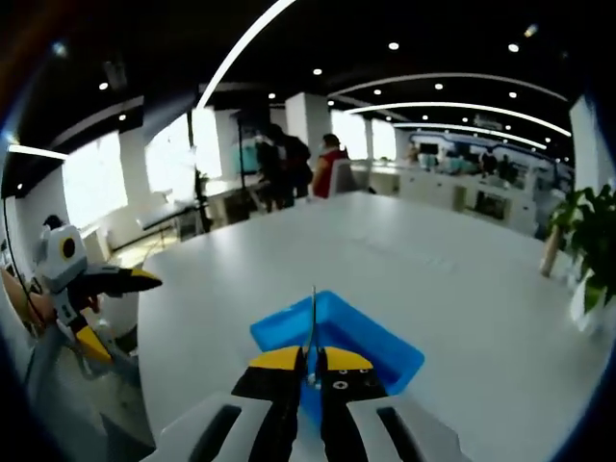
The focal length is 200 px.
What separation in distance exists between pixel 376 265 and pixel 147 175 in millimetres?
4287

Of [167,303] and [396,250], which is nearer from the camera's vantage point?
[167,303]

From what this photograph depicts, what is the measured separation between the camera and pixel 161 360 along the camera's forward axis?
0.709 ft

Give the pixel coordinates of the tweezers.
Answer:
[313,317]

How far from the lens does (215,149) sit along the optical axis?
11.560 feet

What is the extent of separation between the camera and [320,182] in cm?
166.3

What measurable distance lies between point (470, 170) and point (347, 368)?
5369 mm

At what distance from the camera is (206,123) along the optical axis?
125.47 inches

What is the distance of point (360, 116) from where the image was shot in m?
4.75

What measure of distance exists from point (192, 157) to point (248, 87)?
338.1cm

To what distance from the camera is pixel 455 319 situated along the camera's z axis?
0.26 metres

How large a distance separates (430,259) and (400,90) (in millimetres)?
4649

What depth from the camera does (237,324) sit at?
30.0cm

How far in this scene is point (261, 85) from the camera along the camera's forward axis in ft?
9.08

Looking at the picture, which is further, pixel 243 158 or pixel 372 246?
pixel 243 158

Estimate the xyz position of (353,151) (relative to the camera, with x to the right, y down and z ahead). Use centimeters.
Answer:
(117.0, -258.7, 500.5)

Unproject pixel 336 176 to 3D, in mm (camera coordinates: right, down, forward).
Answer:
(202, -550, 1515)

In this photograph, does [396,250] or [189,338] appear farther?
[396,250]
